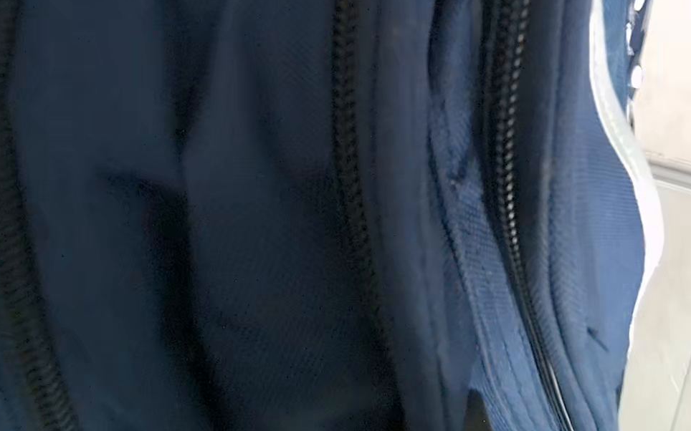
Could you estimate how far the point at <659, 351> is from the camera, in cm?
approx. 70.0 cm
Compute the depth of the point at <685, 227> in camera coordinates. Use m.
approx. 0.734 m
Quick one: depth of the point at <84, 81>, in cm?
approx. 7.8 cm
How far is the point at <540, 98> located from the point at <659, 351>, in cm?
approx. 80.7 cm
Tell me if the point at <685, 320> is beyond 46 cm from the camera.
yes
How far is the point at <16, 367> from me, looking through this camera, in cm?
approx. 9.2 cm
